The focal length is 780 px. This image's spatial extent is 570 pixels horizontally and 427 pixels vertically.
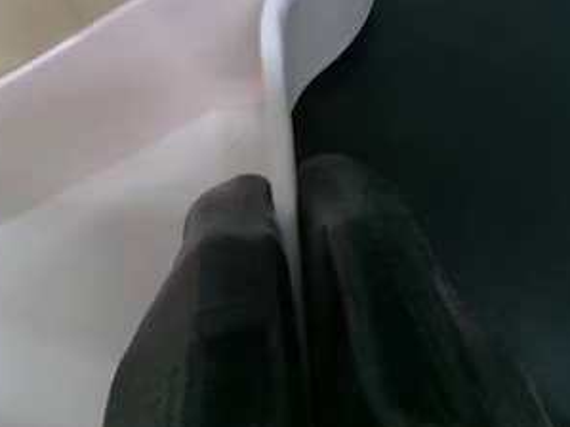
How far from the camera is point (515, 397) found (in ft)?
0.210

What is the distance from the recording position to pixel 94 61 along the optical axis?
4.66 inches

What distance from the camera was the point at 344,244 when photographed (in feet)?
0.241

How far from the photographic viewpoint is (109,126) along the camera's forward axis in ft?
0.431

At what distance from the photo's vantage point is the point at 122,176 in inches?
5.49

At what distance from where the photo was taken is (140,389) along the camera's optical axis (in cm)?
6.5

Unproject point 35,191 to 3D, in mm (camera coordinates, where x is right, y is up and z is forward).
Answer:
(-45, 4, 138)

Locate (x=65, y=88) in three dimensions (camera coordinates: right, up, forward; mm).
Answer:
(-35, 20, 121)

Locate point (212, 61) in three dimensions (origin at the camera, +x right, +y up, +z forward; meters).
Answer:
(-0.012, 0.025, 0.124)

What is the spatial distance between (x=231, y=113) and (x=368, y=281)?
6.9 centimetres

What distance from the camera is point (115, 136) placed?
13.4cm

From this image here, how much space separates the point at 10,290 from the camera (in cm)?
13.8

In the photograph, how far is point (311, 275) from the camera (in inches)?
3.04

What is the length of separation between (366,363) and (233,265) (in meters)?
0.015
